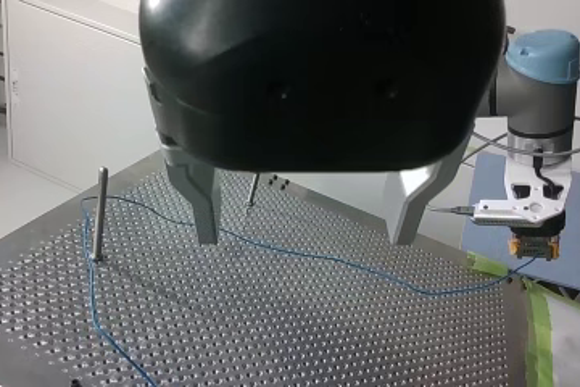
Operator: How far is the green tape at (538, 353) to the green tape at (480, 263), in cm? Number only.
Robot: 22.0
